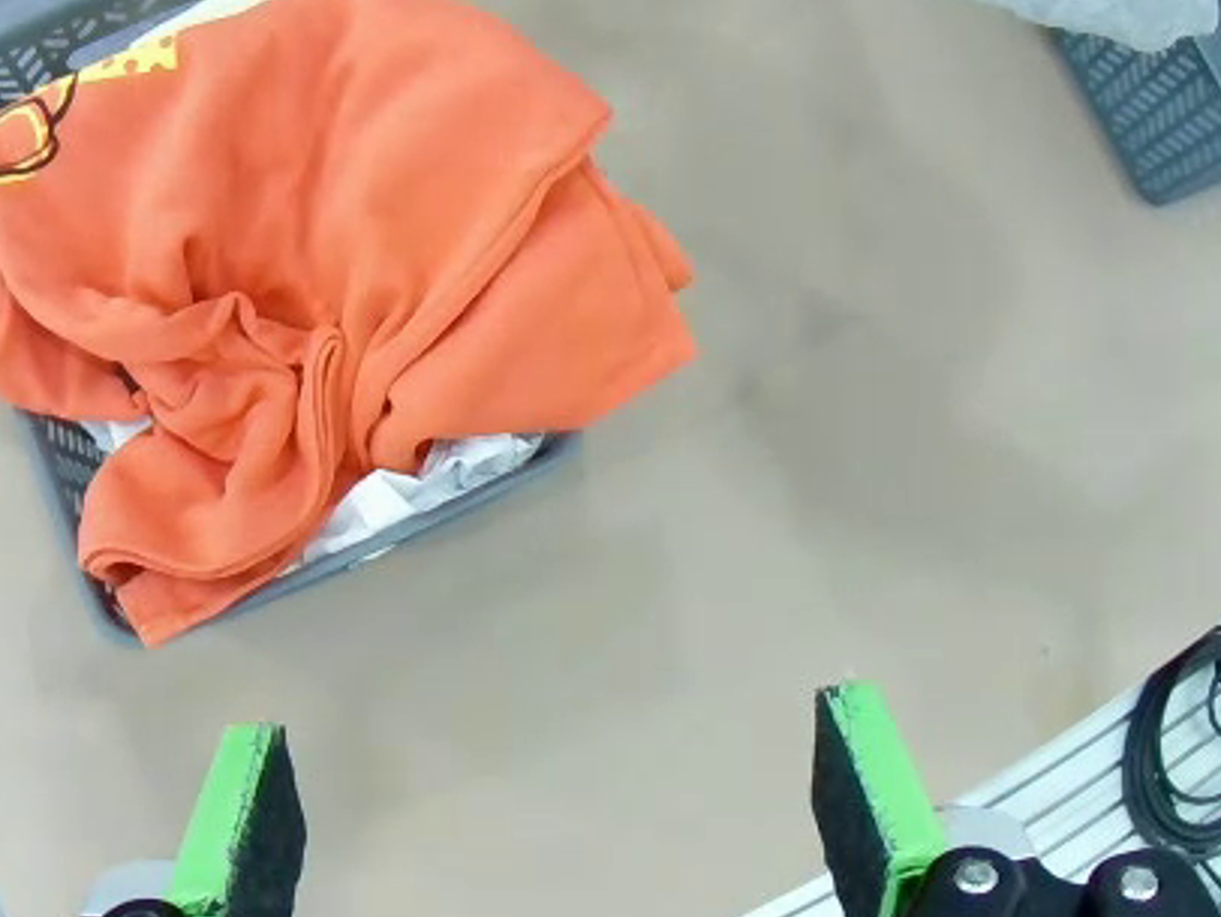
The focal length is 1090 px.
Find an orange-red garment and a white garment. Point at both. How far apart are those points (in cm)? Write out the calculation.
Orange-red garment: pixel (317, 257), depth ≈ 43.6 cm
White garment: pixel (440, 491), depth ≈ 45.3 cm
Gap in the image plane ≈ 10.8 cm
Depth gap = 45.3 - 43.6 = 1.7 cm
Straight-line distance = √(gap in the image plane² + depth gap²) = √(10.8² + 1.7²) = 10.9 cm
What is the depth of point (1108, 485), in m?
0.598
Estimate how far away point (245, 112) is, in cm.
41.9
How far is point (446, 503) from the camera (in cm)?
46.1
